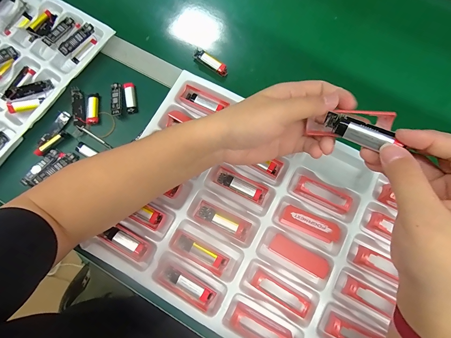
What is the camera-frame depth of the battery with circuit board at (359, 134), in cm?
22.4
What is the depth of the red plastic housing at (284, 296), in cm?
34.4
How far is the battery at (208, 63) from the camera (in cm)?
45.3
